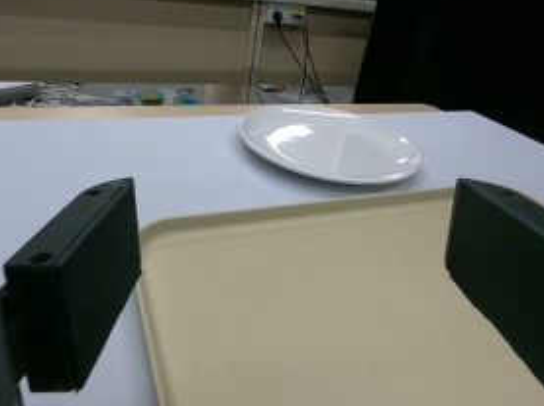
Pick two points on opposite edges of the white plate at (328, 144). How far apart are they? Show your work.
Actual size ≈ 20.0 cm
Edge pixels: (239, 127), (418, 163)
Size in pixels = √((418 − 239)² + (163 − 127)²) = 183 px
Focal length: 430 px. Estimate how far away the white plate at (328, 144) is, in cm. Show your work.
Depth = focal length × actual size ÷ size in pixels = 430 × 20.0 ÷ 183 = 47.0 cm
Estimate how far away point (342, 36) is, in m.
1.825
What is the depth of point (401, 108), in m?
0.745
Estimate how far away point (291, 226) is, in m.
0.337
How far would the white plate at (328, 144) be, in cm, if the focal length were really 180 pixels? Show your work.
Depth = focal length × actual size ÷ size in pixels = 180 × 20.0 ÷ 183 = 19.7 cm
